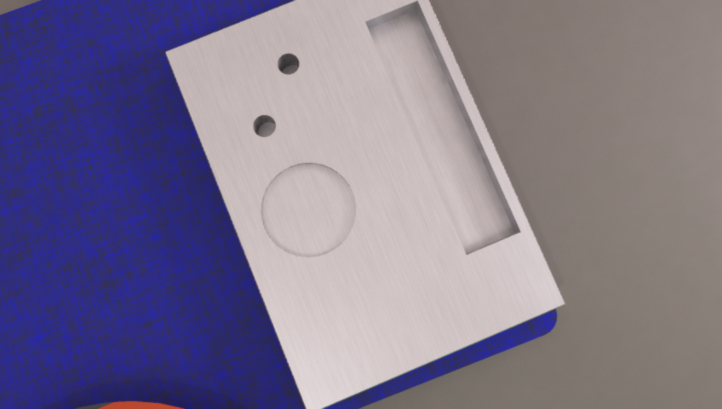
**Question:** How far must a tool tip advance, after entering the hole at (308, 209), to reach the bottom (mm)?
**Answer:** around 3 mm

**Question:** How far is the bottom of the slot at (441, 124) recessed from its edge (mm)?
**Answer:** around 11 mm

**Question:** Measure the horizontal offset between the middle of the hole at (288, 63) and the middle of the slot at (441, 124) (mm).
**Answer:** around 84 mm

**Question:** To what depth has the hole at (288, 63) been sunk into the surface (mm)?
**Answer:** around 18 mm

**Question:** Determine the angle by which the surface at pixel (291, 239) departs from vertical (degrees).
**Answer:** around 90°

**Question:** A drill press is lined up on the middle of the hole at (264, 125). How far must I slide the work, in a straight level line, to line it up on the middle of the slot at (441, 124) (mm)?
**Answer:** around 90 mm

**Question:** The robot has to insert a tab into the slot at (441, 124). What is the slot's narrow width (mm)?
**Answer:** around 29 mm

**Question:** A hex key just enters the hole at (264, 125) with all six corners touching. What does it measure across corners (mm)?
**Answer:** around 11 mm

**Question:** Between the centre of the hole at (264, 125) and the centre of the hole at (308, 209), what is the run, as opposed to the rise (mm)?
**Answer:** around 48 mm

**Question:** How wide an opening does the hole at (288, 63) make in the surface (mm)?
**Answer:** around 11 mm

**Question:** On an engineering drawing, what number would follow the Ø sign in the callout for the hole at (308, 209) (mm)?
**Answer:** around 47 mm

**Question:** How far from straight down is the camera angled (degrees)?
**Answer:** around 6°

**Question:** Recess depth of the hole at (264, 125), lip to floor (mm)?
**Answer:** around 15 mm

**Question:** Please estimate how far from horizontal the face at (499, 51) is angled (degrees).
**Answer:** around 0°

